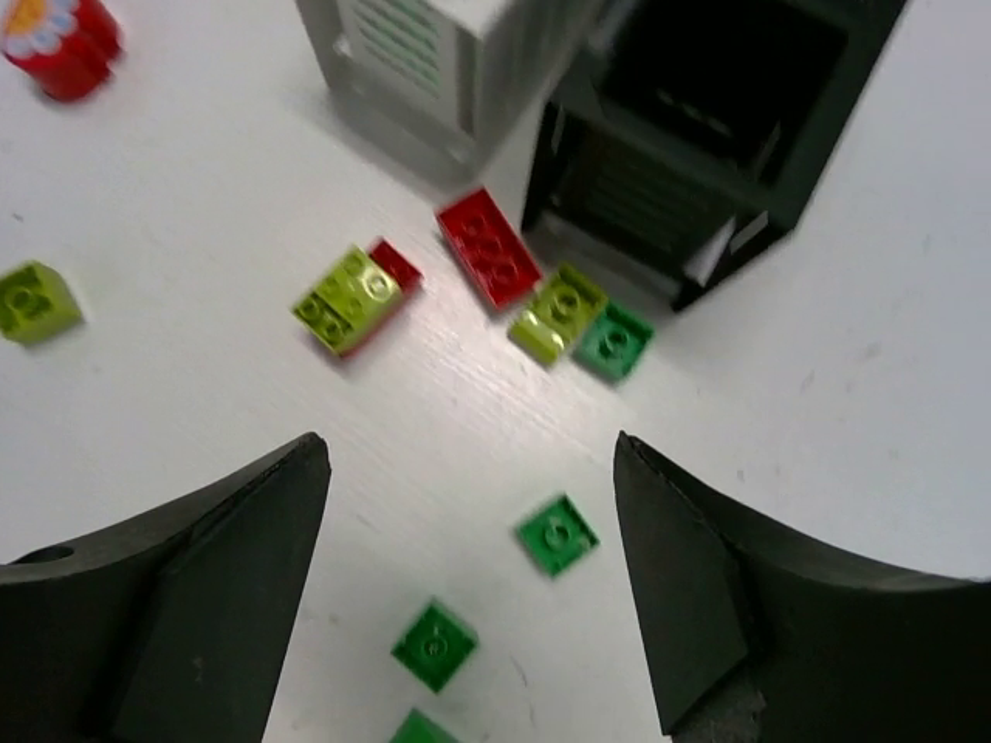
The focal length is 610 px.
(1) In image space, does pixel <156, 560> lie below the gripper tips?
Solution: yes
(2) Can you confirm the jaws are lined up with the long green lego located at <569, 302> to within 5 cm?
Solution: no
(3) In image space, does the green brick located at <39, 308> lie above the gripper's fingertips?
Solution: yes
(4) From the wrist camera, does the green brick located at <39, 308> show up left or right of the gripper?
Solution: left
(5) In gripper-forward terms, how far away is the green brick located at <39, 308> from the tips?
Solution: roughly 15.0 cm
